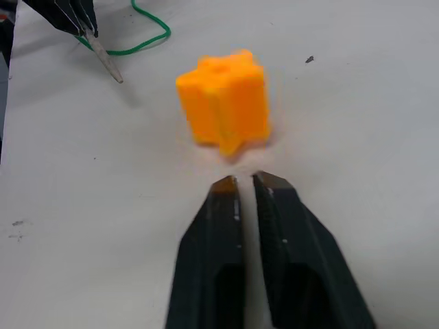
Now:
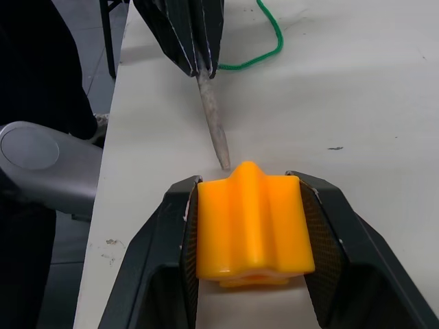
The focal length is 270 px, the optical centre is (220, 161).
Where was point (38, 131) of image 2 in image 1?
out of view
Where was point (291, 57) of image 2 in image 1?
[168, 42]
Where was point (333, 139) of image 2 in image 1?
hidden
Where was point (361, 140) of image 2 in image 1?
hidden
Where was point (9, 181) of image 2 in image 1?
out of view
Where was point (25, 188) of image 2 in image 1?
out of view
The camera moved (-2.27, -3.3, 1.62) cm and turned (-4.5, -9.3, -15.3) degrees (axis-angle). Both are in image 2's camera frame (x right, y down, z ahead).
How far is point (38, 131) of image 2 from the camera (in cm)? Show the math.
In image 1: out of view, so can't triangulate
Depth by eye ≈ 30.4 cm
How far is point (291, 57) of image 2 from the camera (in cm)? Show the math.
In image 1: (168, 42)
Lens distortion: small
With the camera's turn undone = (168, 42) rotated by (4.5, 9.3, 15.3) degrees = (248, 13)
Disparity in y = 13 − 57 = -44 px
Pixels from centre = 13 − 161 = -148 px
Depth = (focal length × move down − pixels from centre × move ahead) ÷ disparity = (270 × (-3.3) − (-148) × 1.62) ÷ (-44) = (-891 − (-239.76)) ÷ (-44) = -651.24 ÷ (-44) = 14.8 cm
